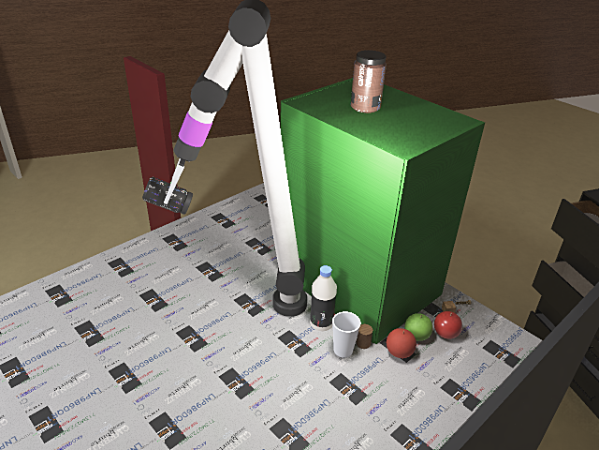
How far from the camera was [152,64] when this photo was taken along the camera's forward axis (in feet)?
13.17

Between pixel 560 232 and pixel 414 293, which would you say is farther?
pixel 560 232

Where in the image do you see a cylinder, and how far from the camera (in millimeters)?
(364, 337), 1405 millimeters

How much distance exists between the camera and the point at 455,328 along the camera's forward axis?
1.43m

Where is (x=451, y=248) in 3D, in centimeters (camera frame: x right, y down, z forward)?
(42.8, 6.7, 150.6)

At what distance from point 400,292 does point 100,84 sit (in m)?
3.34

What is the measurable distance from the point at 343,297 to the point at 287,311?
0.531 feet

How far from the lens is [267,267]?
1.69m

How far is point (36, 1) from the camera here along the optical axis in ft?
11.64

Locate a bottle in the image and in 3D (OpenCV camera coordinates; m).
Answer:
(323,300), at (0.063, 0.199, 1.412)

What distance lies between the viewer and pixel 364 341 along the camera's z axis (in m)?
1.42

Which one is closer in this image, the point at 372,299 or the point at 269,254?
the point at 372,299

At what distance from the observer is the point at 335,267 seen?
1447 millimetres

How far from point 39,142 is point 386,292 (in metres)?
3.59

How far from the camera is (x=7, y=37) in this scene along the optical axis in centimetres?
361.3

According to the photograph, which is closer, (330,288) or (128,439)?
(128,439)

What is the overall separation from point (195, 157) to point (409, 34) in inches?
148.06

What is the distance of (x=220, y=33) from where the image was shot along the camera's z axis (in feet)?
13.28

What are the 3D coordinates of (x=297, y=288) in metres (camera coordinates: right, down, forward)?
(-0.006, 0.173, 1.463)
